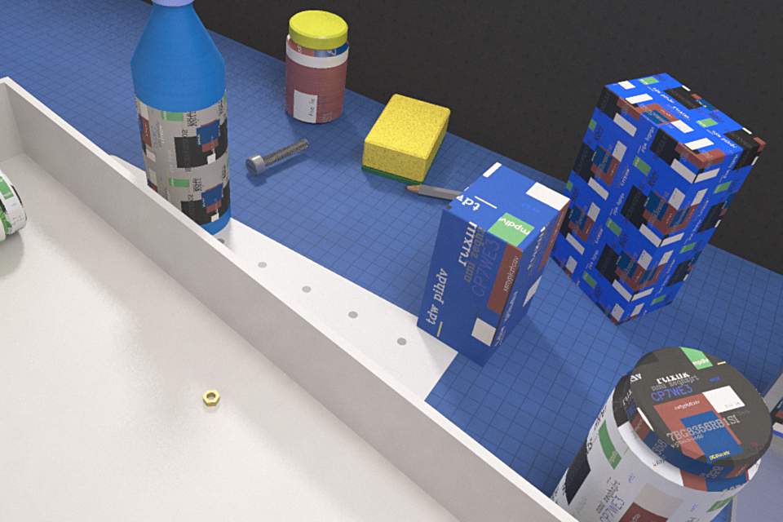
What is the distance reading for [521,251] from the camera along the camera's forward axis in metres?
0.45

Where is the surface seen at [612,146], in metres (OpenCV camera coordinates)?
(0.166, -0.086, 0.531)

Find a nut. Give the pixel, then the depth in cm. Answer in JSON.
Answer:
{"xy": [210, 395], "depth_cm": 47.8}

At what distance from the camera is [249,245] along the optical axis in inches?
23.36

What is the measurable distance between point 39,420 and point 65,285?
0.392 feet

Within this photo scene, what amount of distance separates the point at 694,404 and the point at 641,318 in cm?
25.6

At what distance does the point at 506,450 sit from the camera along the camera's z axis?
18.97 inches

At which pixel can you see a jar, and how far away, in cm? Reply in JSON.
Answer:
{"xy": [669, 443], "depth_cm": 32.6}

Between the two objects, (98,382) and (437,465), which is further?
(98,382)

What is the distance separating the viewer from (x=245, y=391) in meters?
0.49

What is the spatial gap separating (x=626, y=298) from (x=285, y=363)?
0.893ft

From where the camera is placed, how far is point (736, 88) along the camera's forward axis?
26.64 inches

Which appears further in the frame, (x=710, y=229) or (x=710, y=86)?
(x=710, y=86)

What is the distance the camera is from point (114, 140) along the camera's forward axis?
672 mm

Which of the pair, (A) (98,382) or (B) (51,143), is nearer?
(A) (98,382)

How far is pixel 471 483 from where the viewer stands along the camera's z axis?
1.340ft

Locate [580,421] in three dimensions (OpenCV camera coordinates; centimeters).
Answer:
(13.6, 11.5, 50.7)

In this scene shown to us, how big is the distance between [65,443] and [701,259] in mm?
548

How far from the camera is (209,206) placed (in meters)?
0.57
